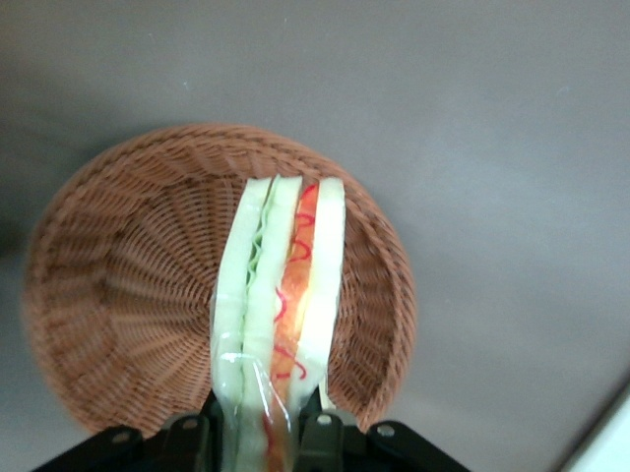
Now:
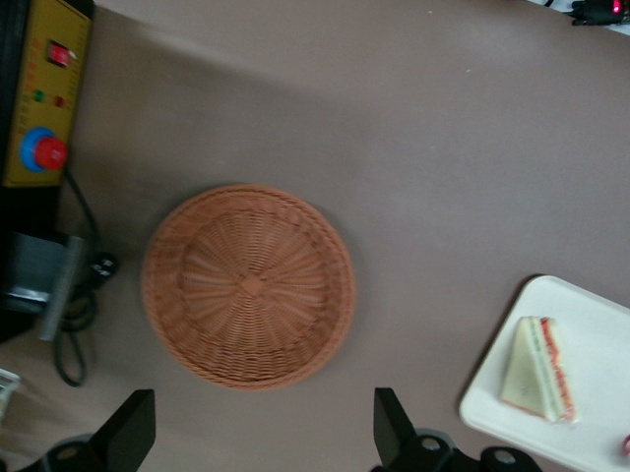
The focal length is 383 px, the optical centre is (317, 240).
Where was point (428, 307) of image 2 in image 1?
[515, 356]
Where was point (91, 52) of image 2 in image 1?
out of view
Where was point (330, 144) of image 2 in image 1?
[386, 68]
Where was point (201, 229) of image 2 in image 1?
[143, 204]
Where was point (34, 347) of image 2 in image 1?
out of view
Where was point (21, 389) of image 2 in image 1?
out of view
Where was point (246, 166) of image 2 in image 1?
[232, 97]
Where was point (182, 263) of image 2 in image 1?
[108, 261]
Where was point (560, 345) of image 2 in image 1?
out of view
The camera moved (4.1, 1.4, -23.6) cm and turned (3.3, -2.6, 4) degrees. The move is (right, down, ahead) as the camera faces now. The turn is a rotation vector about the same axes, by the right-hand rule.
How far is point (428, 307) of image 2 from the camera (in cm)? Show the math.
Match in image 1: (515, 356)
Lens distortion: small
With the camera's turn undone = (515, 356) rotated by (-3.3, 2.6, -4) degrees = (550, 368)
Disparity in x = 550 − 428 = 122 px
Pixels from centre = 550 − 317 = 233 px
Depth = (focal length × move right − pixels from centre × move ahead) / disparity = (383 × 4.1 − 233 × (-23.6)) / 122 = (1570.3 − (-5498.8)) / 122 = 7069.1 / 122 = 57.9 cm
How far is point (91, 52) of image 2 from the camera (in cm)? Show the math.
Match in image 1: out of view, so can't triangulate
Depth ≈ 52.6 cm
